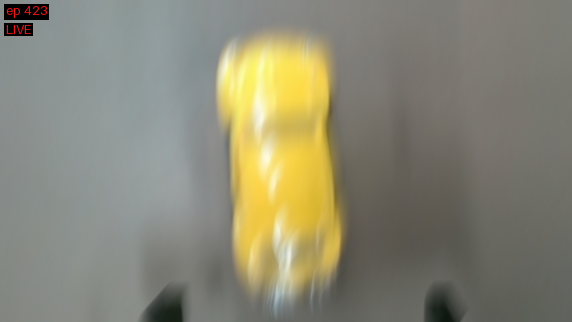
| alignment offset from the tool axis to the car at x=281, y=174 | Left by 0.9cm, up by 5.2cm. |
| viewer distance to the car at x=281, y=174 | 15.5cm. |
